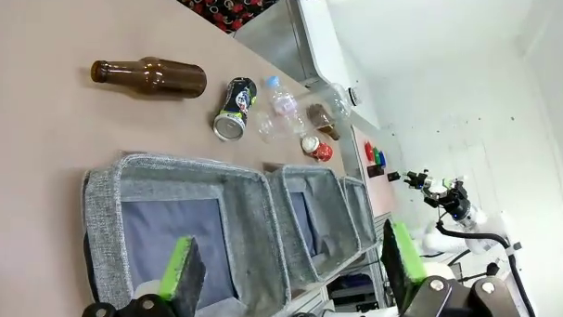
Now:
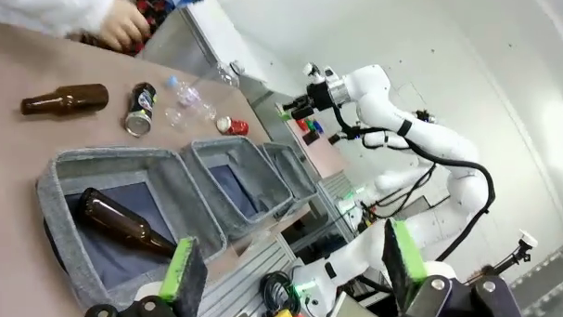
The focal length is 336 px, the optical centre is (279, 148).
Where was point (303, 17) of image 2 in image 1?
[401, 43]
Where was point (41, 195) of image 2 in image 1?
[89, 203]
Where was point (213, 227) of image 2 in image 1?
[281, 278]
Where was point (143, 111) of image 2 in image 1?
[239, 114]
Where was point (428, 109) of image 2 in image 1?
[490, 175]
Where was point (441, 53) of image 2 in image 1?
[520, 124]
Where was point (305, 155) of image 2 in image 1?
[365, 187]
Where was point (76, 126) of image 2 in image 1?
[156, 111]
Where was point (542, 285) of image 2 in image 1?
out of view
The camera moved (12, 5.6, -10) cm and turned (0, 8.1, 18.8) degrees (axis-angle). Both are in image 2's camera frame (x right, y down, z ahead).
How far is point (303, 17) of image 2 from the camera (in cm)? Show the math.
In image 1: (401, 43)
Lens distortion: too large to triangulate
Depth ≈ 317.6 cm
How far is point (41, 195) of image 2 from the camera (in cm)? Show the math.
In image 1: (89, 203)
Lens distortion: too large to triangulate
Depth ≈ 36.5 cm
